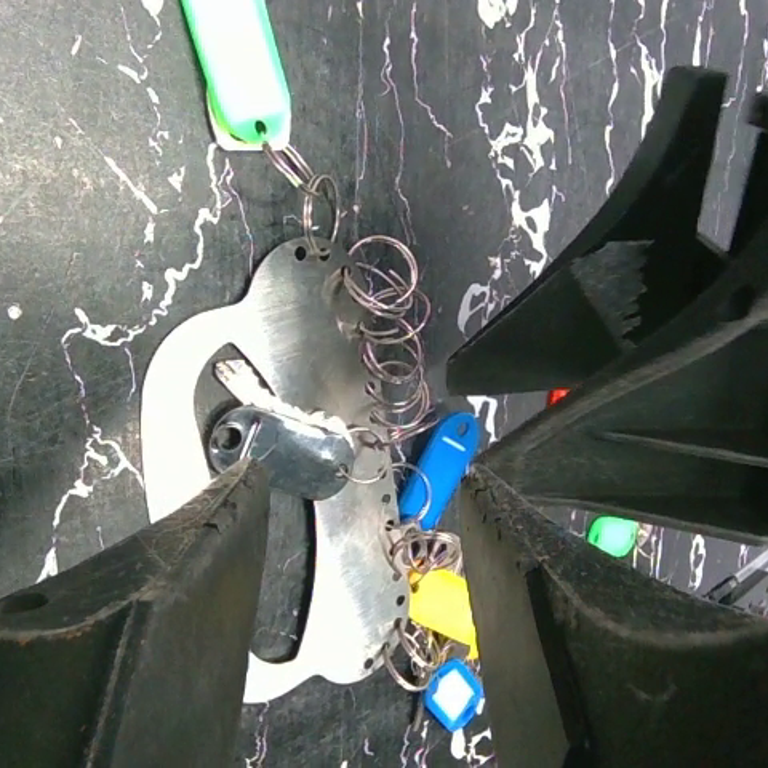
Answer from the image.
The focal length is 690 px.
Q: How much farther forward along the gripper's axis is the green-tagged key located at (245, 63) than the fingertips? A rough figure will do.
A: Close to 10 centimetres.
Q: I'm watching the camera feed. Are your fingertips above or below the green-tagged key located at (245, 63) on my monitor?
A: In the picture, the fingertips are below the green-tagged key located at (245, 63).
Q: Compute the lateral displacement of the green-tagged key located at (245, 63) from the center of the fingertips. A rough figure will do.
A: For the green-tagged key located at (245, 63): 3 centimetres left.
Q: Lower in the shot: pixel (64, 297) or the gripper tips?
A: The gripper tips are lower in the shot.
